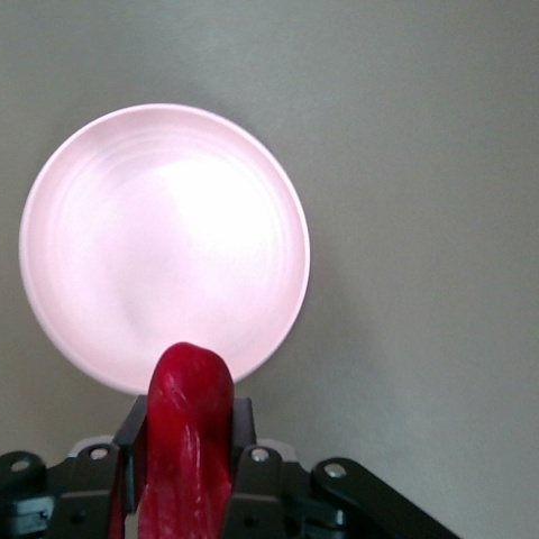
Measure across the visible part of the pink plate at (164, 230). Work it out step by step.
True size: about 19.6 cm
Edges: (22, 265), (305, 227)
Size in pixels = sqrt((305 - 22)^2 + (265 - 227)^2) = 286 px
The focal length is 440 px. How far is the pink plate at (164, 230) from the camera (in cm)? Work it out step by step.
Depth = focal length * true size / size in pixels = 440 * 19.6 / 286 = 30.2 cm
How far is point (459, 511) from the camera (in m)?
0.332
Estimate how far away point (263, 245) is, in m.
0.305
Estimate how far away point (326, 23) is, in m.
0.286
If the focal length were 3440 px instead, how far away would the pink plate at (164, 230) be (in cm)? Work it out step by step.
Depth = focal length * true size / size in pixels = 3440 * 19.6 / 286 = 235.7 cm
